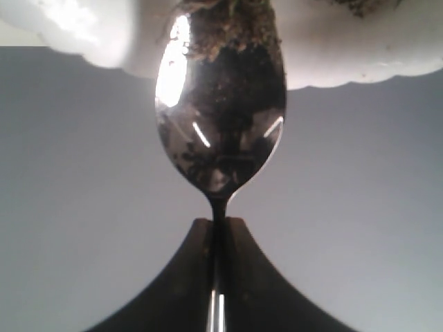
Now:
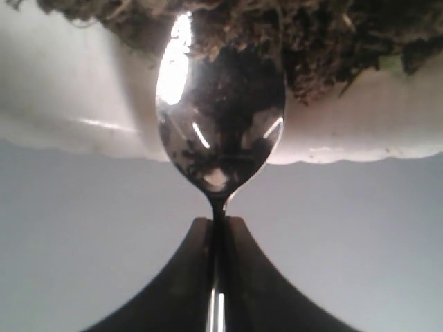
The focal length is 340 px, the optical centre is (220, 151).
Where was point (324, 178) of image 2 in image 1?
[340, 152]
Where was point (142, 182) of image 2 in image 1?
[157, 157]
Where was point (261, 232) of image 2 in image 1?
[276, 206]
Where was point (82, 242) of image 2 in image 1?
[100, 216]
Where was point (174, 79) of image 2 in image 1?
moved
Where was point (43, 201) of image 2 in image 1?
[61, 176]
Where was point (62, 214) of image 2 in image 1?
[80, 188]
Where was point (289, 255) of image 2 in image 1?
[304, 229]
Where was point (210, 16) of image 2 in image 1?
moved
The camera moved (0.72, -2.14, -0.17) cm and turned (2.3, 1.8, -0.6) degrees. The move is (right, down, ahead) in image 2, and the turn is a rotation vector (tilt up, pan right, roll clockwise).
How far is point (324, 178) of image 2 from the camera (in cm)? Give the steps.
Same point in image 1: (340, 152)
Lens distortion: small
Without the rotation = (340, 152) rotated by (-2.3, -1.8, 0.6) degrees = (328, 167)
Shift in y = 167 - 178 = -11 px
Pixels from centre = 167 - 151 = 16 px
Depth = (focal length · move down - pixels from centre · move ahead) / shift = (340 · (-2.14) - 16 · (-0.17)) / (-11) = (-727.6 - (-2.72)) / (-11) = -724.88 / (-11) = 65.9 cm
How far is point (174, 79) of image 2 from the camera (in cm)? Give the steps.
Same point in image 1: it moved, so can't triangulate
Depth ≈ 10.5 cm
